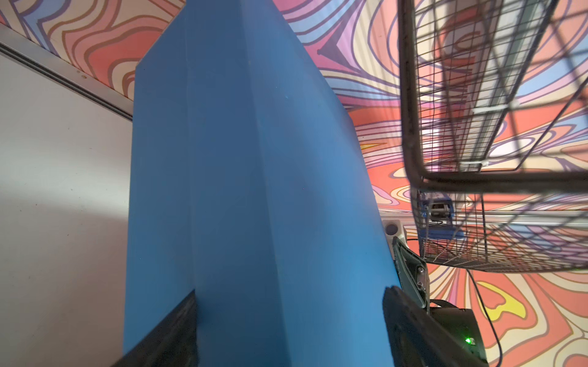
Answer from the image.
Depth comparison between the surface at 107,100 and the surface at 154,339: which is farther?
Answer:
The surface at 107,100
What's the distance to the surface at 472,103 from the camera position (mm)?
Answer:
253 millimetres
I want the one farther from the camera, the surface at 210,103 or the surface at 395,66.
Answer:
The surface at 395,66
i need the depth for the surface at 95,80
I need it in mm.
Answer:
293 millimetres
